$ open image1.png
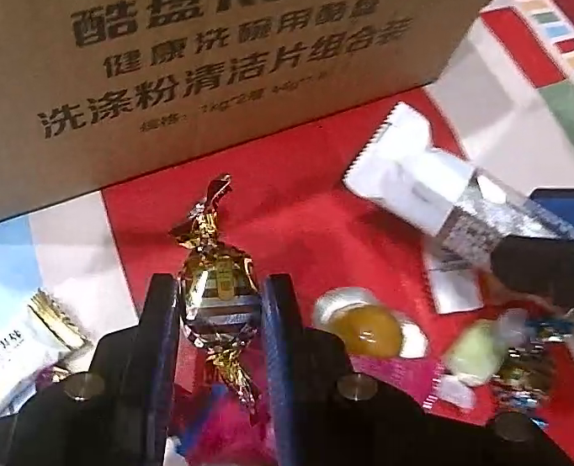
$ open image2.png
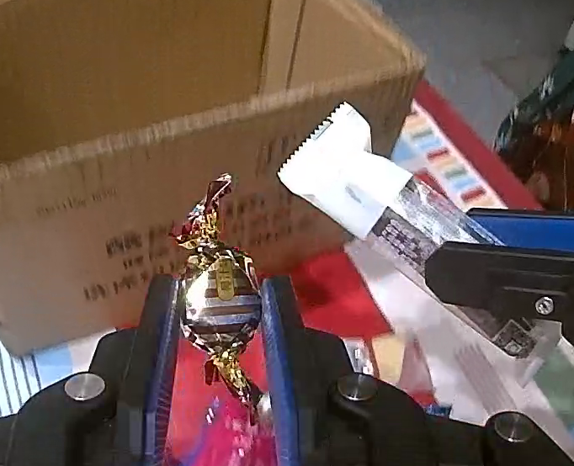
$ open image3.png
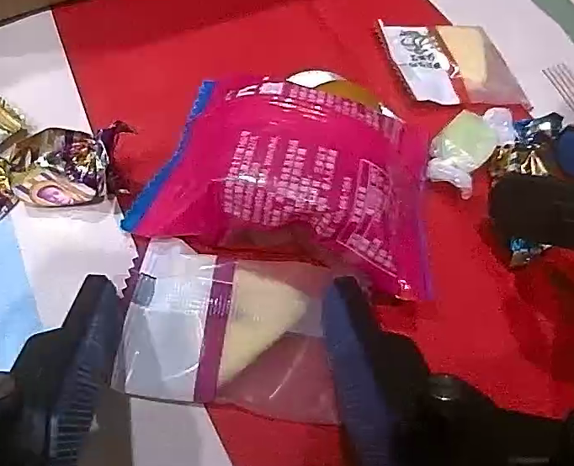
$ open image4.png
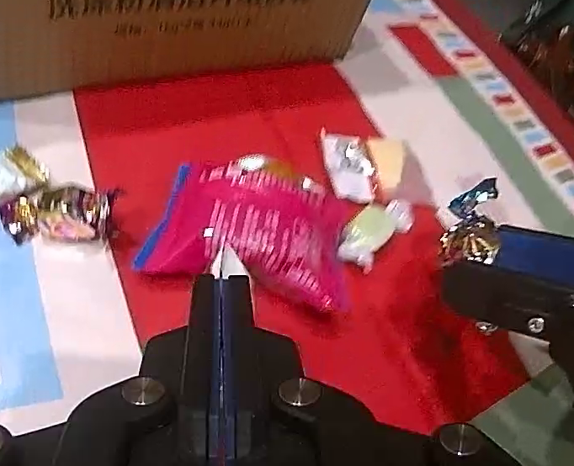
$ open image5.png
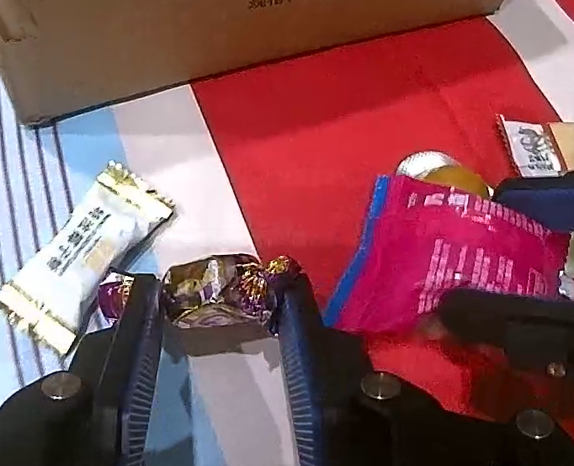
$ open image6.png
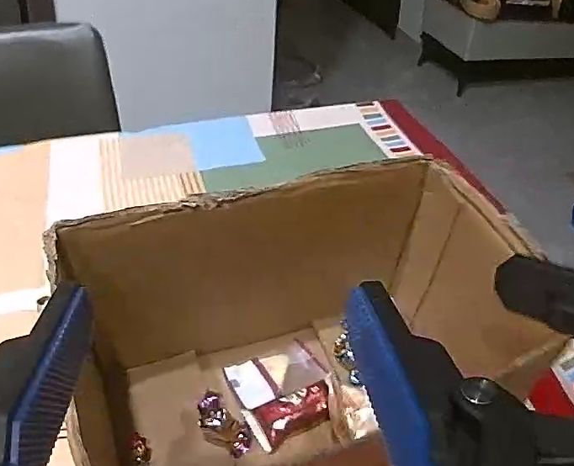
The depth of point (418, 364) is 3.7 inches.
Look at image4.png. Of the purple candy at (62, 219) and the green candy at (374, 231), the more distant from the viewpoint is the green candy.
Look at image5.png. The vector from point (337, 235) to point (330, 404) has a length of 3.6 inches.
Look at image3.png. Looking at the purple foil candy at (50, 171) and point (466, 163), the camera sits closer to the purple foil candy at (50, 171).
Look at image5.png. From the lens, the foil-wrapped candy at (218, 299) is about 4.6 inches away.
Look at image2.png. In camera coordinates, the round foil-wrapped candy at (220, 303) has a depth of 4.7 inches.
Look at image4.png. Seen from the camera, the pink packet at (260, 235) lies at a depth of 7.2 inches.
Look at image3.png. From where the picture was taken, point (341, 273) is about 5.1 inches away.
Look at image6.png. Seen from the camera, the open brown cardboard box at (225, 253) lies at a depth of 11.6 inches.
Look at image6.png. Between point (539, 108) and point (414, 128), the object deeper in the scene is point (539, 108).
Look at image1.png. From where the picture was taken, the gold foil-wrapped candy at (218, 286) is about 4.8 inches away.
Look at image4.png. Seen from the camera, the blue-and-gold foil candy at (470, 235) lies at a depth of 6.9 inches.
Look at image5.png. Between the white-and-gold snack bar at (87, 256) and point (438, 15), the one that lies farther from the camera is point (438, 15).
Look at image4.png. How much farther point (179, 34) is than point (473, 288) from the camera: 2.9 inches.
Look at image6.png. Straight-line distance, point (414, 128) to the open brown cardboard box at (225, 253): 16.2 inches.
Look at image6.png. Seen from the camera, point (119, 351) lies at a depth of 12.7 inches.
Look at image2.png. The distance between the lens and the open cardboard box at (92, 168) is 6.9 inches.
